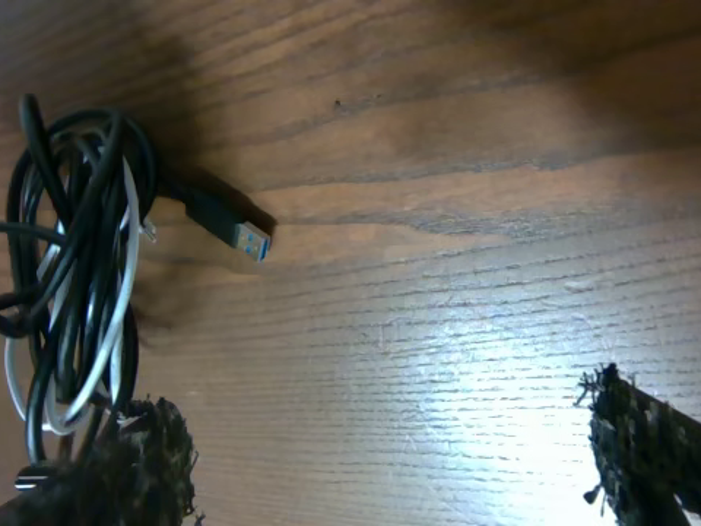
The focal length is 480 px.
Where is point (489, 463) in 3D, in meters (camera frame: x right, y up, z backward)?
(0.053, -0.077, -0.178)

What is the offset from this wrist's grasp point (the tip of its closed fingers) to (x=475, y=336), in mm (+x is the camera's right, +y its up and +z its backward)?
(39, 8, -71)

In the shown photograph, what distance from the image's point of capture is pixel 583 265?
144 mm

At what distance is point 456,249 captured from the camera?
0.161 meters

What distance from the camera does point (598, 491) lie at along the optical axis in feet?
0.258

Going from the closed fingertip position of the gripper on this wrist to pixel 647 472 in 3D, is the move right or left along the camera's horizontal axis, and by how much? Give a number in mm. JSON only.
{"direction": "right", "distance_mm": 37}

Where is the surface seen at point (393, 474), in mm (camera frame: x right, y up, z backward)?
(18, -89, -199)

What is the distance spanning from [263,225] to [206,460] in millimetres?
134

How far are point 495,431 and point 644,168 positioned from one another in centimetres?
10.4

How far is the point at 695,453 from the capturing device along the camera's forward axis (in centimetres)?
6.6

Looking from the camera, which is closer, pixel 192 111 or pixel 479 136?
pixel 479 136

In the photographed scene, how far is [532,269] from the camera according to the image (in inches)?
5.98

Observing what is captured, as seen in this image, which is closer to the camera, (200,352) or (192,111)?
(192,111)

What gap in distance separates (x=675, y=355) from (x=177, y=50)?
207mm

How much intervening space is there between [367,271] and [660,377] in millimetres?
103

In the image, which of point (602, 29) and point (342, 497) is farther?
point (342, 497)

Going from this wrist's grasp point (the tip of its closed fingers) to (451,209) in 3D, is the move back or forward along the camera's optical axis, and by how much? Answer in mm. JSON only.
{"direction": "forward", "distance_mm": 63}

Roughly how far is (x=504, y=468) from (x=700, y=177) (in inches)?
4.70

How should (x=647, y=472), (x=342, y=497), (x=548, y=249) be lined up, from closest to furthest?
(x=647, y=472) < (x=548, y=249) < (x=342, y=497)

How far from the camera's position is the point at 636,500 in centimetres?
6.6

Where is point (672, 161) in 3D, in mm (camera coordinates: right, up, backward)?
(90, 29, -127)

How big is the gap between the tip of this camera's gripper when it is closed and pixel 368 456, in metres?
0.117

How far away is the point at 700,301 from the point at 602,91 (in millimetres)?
68

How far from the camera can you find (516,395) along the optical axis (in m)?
0.166

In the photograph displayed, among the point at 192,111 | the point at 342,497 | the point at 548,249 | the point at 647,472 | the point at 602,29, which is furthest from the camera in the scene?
the point at 342,497

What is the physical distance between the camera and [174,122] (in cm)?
19.7

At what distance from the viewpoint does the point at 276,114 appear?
0.580 feet
